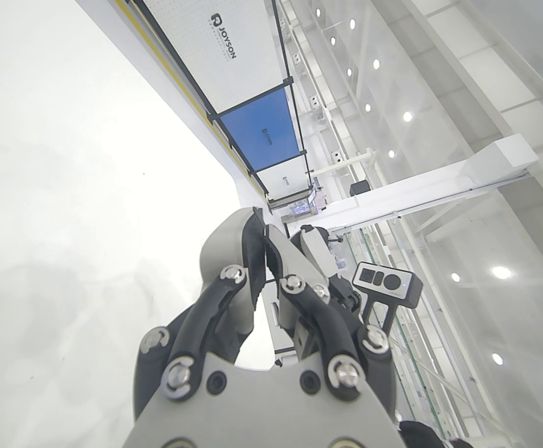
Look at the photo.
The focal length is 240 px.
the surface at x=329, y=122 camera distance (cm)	491
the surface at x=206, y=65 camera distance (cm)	196
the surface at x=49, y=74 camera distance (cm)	21
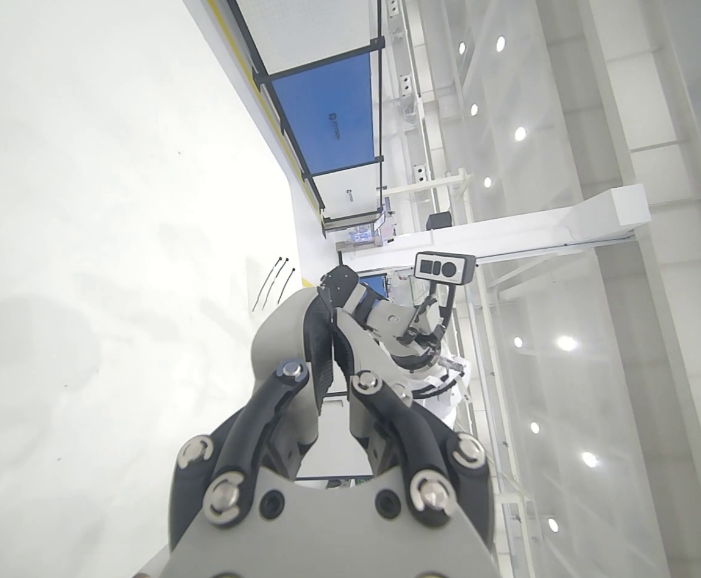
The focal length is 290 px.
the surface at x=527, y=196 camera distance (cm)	374
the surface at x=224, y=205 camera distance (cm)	39
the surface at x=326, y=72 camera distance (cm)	224
